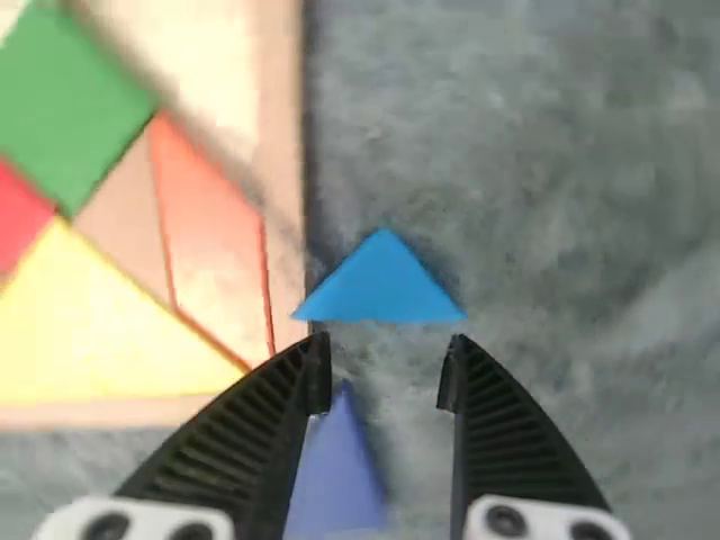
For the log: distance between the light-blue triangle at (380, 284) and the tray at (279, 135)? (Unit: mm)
About 47 mm apart.
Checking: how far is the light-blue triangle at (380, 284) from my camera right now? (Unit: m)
It's roughly 0.138 m from the lens.
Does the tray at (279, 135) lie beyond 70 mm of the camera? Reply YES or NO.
YES
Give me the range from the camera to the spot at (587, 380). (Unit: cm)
Close to 14.9 cm.
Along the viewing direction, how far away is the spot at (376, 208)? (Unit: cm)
Maybe 14.1 cm.
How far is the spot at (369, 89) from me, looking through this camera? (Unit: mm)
About 133 mm from the camera.
